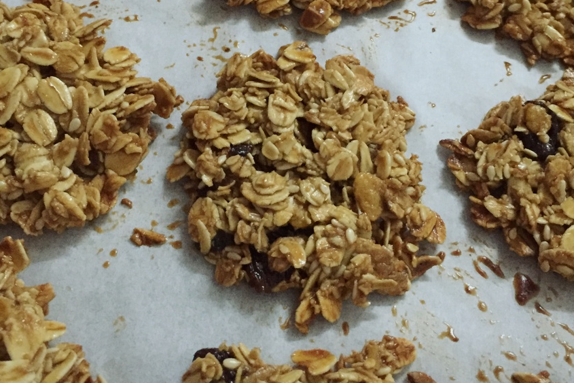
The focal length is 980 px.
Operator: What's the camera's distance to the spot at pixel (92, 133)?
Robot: 0.251 metres
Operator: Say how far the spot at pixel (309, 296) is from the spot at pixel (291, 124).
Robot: 0.045 metres
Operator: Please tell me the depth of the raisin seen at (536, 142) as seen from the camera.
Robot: 0.262 metres
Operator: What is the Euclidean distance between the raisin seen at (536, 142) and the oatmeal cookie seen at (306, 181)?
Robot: 0.064 metres
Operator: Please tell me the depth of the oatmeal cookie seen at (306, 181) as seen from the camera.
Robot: 0.252 metres
